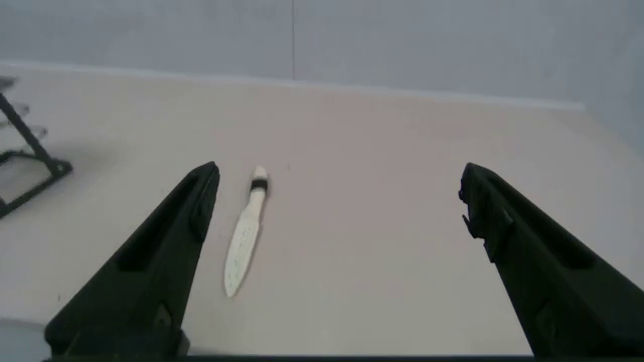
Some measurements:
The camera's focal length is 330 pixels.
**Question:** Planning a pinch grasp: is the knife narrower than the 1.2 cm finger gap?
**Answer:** No

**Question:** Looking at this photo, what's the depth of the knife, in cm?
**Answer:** 37.5 cm

